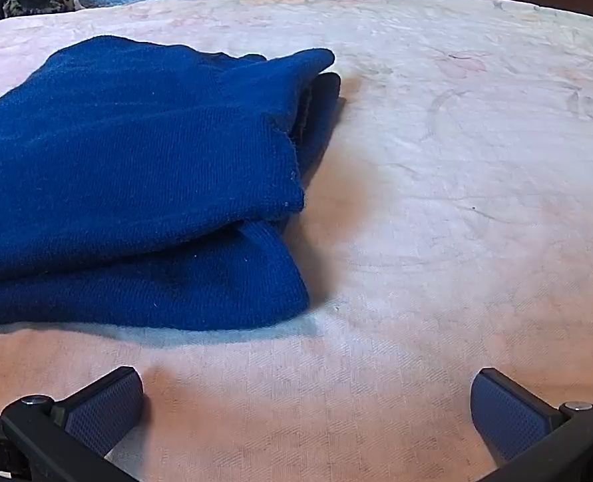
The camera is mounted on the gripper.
Operator: Please determine how far apart pixel (x=257, y=442) and pixel (x=291, y=95) are. I need it in cm. No need to be exact. Reply in plain English.
Robot: The distance of pixel (x=257, y=442) from pixel (x=291, y=95) is about 17 centimeters.
Operator: Please determine how far apart pixel (x=80, y=425) and pixel (x=76, y=383) are. I need it in cm. No need to be exact. Reply in plain English.
Robot: The distance of pixel (x=80, y=425) from pixel (x=76, y=383) is about 5 centimeters.
Operator: Please determine how far apart pixel (x=571, y=333) and pixel (x=42, y=114) are. I need it in cm. No need to be exact. Reply in plain English.
Robot: The distance of pixel (x=571, y=333) from pixel (x=42, y=114) is about 26 centimeters.
Operator: Is pixel (x=291, y=95) more remote from the camera than pixel (x=86, y=376)? True or false?
Robot: True
Operator: Taking pixel (x=80, y=425) as the reference, how far behind it is pixel (x=257, y=442) in depth in cm? No need to be exact. Reply in plain English.
Robot: The distance from the camera to pixel (x=257, y=442) exceeds that to pixel (x=80, y=425) by 3 centimeters.
